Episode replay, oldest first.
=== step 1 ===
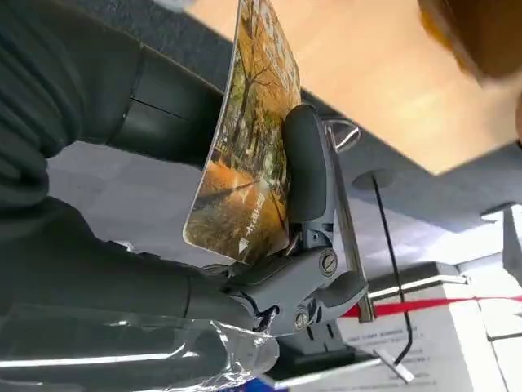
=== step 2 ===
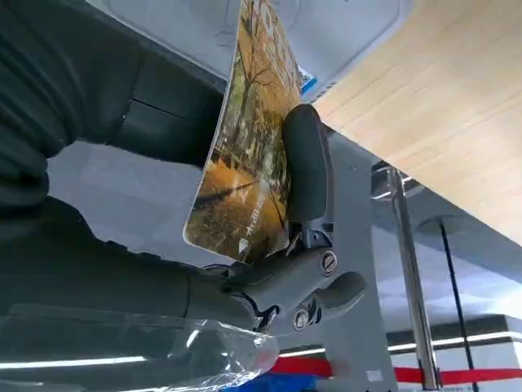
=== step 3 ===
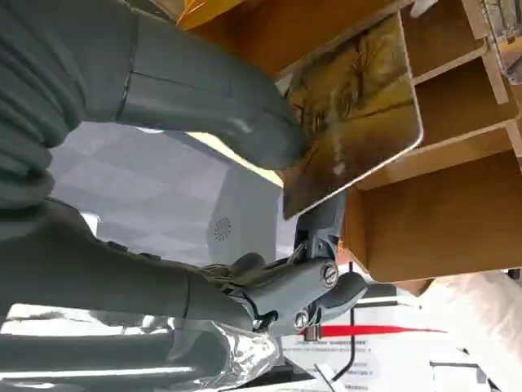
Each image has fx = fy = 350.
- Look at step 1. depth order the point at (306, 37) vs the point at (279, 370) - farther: the point at (279, 370)
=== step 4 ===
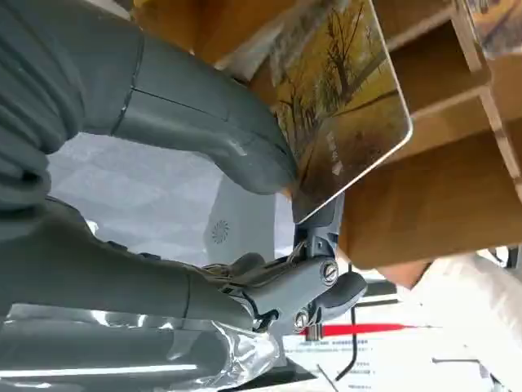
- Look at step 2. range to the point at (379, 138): 24.8 cm
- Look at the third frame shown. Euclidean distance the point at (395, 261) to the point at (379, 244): 1.6 cm
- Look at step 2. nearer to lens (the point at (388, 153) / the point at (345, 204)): the point at (388, 153)
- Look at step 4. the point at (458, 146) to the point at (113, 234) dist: 328.5 cm
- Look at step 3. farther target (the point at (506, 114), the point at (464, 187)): the point at (464, 187)
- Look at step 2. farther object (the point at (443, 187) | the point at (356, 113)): the point at (443, 187)
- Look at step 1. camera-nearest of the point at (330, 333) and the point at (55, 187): the point at (330, 333)
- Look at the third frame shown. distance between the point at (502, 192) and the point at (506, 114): 7.5 cm
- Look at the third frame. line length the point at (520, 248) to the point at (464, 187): 4.4 cm
